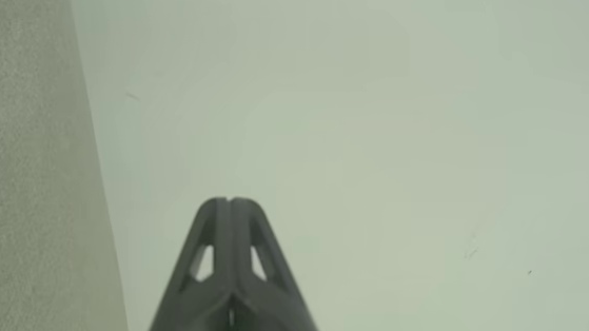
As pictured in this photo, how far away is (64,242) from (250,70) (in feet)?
0.935

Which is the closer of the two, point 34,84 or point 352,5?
point 34,84

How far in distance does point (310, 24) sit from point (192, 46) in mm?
124

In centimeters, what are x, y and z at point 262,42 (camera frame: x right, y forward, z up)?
(-3.4, 53.9, 12.7)

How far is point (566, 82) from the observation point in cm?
57.4

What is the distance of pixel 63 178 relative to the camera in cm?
34.0

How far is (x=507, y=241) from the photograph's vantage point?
0.654m

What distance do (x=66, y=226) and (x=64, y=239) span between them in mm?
10

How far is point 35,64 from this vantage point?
287 mm

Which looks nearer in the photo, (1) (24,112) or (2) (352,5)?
(1) (24,112)

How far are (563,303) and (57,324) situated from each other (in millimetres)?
630

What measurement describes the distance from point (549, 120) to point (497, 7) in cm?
13.8

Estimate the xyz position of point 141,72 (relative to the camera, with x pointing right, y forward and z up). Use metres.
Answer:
(-0.165, 0.543, 0.102)

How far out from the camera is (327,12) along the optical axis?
0.531 m

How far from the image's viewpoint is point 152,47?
0.535 m

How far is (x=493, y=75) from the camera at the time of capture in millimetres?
567

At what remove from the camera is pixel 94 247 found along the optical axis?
0.414 m

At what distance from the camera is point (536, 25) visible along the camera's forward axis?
54.9 cm

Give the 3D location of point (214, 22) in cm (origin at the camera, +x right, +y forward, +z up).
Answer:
(-8.3, 52.9, 14.7)

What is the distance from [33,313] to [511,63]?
1.659 ft
